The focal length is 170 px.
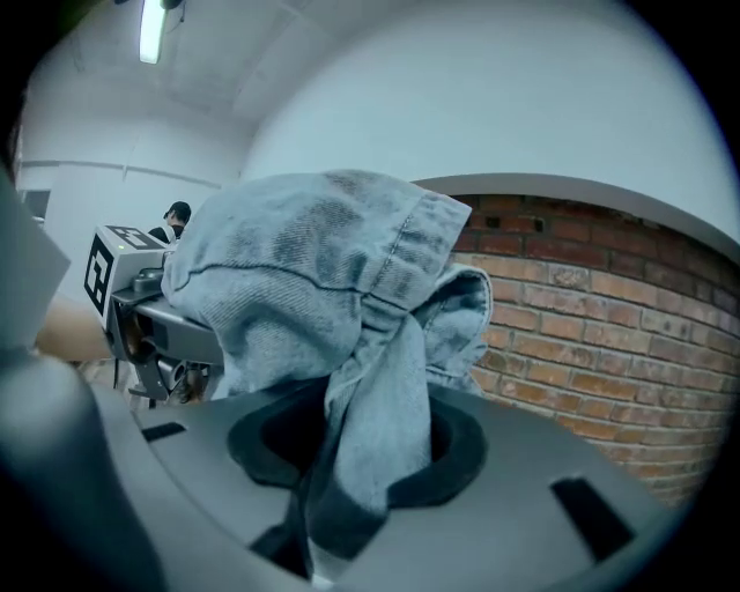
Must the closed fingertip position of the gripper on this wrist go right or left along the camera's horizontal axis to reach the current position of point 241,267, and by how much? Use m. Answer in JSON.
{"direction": "left", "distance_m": 0.043}

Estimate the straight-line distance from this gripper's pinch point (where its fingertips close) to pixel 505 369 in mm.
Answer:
444

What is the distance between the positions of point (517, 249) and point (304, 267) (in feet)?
1.595

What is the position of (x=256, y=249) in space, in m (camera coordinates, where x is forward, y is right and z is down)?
(0.064, -0.044, -0.018)

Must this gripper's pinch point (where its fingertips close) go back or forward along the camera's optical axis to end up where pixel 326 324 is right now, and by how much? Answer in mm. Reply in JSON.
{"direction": "back", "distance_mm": 35}

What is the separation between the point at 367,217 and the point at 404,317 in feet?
0.168

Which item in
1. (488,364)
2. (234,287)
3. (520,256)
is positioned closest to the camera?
(234,287)

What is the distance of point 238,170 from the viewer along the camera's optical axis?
1592 millimetres

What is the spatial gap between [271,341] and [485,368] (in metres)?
0.491

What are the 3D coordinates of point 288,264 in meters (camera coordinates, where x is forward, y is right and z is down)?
(0.066, -0.029, -0.012)

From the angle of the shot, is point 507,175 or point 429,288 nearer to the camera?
point 429,288

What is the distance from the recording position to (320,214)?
0.235ft

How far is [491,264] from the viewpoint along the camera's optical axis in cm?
37.2

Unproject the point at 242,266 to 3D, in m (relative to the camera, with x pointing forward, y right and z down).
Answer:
(0.062, -0.049, -0.011)

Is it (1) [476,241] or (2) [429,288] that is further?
(1) [476,241]

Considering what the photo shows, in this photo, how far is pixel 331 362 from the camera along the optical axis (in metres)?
0.078

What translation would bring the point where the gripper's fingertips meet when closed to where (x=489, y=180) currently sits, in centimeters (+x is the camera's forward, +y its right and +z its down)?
(17.5, 27.6, -29.3)

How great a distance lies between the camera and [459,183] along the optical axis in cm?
32.5

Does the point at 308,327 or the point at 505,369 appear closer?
the point at 308,327

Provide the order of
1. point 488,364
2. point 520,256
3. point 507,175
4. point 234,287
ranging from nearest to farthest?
point 234,287, point 507,175, point 520,256, point 488,364

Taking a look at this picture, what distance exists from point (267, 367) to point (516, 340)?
1.607ft

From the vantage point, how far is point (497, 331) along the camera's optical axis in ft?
1.174

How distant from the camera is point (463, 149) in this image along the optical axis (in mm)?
286

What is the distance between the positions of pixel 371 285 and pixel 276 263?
4.0 cm

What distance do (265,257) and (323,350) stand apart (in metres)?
0.047

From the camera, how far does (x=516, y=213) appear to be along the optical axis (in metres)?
0.327

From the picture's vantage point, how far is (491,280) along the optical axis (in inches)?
14.66
